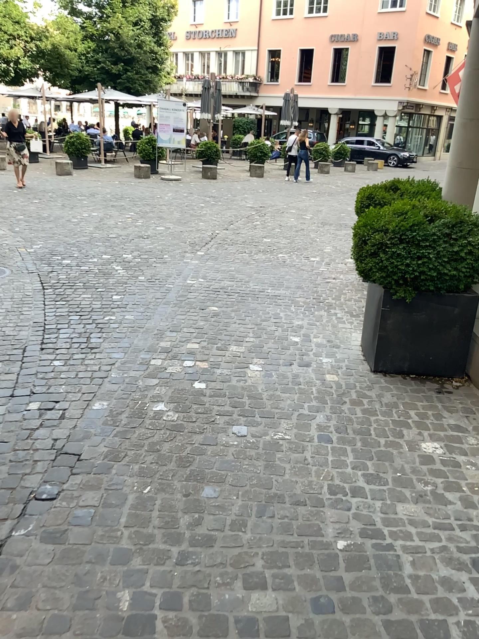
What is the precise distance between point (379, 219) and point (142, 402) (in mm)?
1920

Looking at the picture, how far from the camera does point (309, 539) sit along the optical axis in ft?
6.77

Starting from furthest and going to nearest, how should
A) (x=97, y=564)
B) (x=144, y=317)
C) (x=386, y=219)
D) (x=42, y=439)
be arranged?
(x=144, y=317)
(x=386, y=219)
(x=42, y=439)
(x=97, y=564)

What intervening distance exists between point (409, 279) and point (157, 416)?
1.77 m

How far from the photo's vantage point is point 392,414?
306cm

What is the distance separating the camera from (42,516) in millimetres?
2150

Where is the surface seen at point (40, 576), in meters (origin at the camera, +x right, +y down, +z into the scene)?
(-0.69, 0.92, 1.85)

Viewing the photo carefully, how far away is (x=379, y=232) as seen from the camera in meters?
3.49

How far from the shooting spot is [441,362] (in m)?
3.57

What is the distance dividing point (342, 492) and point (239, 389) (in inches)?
44.1

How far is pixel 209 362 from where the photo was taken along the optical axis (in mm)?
3729

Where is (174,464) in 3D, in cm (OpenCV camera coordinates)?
(-30, 72, 252)

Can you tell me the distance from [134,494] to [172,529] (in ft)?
0.92

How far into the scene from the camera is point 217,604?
176cm

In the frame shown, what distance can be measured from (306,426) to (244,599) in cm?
122

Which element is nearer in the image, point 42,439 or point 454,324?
point 42,439

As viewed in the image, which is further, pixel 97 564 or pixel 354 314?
pixel 354 314

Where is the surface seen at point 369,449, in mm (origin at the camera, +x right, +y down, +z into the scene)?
(661, 692, 2697)

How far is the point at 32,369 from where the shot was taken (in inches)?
138

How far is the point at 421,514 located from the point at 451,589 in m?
0.39

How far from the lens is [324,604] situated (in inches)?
69.9

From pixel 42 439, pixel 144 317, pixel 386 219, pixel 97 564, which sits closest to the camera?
pixel 97 564

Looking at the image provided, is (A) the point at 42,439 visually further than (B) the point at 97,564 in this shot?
Yes
